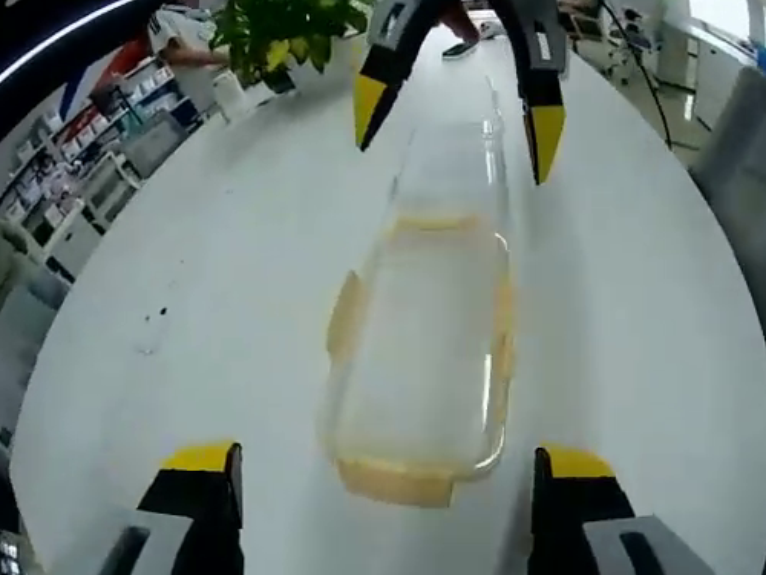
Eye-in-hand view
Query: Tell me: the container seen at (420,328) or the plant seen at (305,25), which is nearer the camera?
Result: Pretty sure it's the container.
